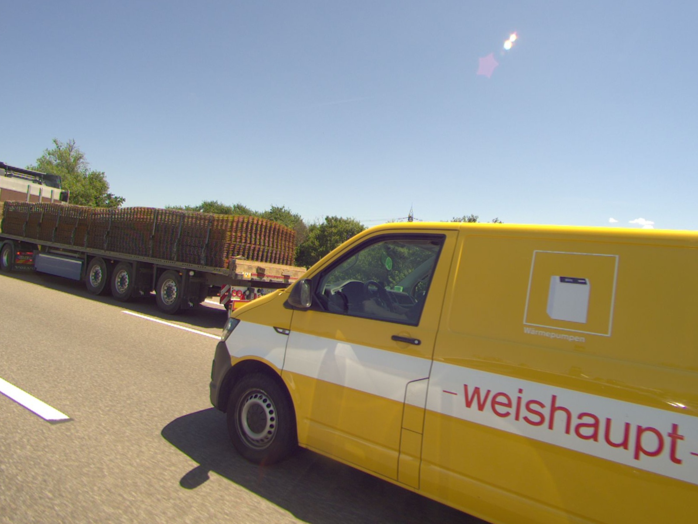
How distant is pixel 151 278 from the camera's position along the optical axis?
10.7 metres

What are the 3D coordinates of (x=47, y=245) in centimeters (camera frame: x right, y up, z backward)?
(-938, 49, -1385)

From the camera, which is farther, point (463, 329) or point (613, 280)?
point (463, 329)

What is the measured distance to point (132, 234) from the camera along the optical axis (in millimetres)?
11587

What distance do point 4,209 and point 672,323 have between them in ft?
65.5

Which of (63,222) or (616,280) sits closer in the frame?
(616,280)

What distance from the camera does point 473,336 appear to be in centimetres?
240

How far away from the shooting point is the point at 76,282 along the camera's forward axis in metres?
15.3

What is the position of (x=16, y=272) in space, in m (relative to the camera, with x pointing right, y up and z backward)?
(-11.06, -0.36, -14.81)

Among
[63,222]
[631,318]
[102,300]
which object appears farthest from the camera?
[63,222]

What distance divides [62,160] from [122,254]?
5354cm

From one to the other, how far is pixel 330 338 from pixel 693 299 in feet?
6.73

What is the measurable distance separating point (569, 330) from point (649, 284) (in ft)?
1.45

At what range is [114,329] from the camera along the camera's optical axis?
25.6 ft

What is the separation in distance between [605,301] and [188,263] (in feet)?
31.2

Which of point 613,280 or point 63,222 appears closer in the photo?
point 613,280

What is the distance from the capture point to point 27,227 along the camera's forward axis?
14658mm

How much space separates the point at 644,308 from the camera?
6.73ft

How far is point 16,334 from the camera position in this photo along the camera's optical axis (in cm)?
655

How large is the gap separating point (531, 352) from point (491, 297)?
1.78 metres

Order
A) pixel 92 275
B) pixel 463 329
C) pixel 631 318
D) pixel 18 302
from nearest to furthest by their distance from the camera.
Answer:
pixel 631 318
pixel 463 329
pixel 18 302
pixel 92 275

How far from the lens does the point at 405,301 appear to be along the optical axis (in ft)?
8.80

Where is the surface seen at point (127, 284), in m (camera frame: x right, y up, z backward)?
(-5.73, -0.58, -11.39)
